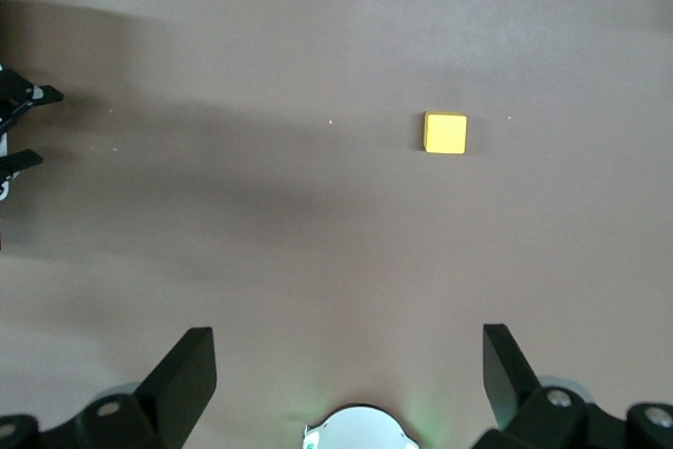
For the fingers to line up with the yellow block seen at (x=445, y=127), the hand should shift 9.8 cm right.
Only counting the approach direction, the yellow block seen at (x=445, y=127) is forward of the fingertip plane by 41.9 cm.
